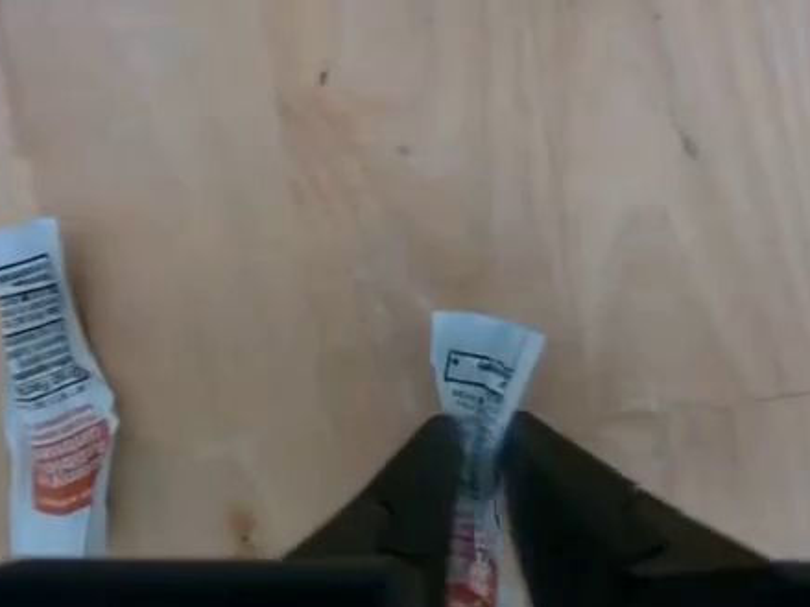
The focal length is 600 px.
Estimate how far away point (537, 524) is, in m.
0.082
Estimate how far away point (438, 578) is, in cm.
6.4
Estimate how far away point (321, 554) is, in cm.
5.8
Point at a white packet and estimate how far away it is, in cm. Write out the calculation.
Location: (59, 421)
Opposite edges: (6, 393), (105, 382)
Apparent size = √((105 - 6)² + (393 - 382)²) = 100 px
Actual size ≈ 1.8 cm
Depth = focal length · actual size / apparent size = 600 · 1.8 / 100 = 10.8 cm
